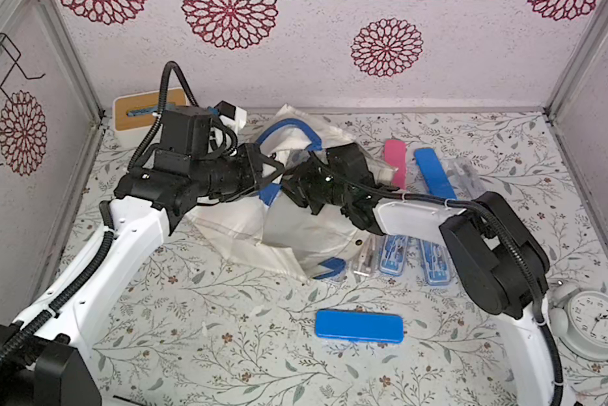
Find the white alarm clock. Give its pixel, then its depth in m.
(600, 332), 0.842 m
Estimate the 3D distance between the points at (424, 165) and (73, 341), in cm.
86.3
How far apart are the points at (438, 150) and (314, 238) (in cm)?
40.4
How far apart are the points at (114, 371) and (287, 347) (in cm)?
30.3
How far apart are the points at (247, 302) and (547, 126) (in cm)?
87.0
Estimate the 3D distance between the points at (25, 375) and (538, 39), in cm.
115.6
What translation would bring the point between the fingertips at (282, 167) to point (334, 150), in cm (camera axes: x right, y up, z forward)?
8.8, 2.9, 4.6
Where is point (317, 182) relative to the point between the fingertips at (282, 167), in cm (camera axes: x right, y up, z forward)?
6.1, -3.1, 9.9
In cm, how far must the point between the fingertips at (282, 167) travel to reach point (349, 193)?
12.4
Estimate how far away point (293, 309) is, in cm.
91.6
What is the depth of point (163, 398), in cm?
81.7
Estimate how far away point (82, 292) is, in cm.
46.3
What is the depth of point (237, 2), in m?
1.051
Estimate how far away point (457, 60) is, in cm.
118.2
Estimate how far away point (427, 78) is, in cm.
122.6
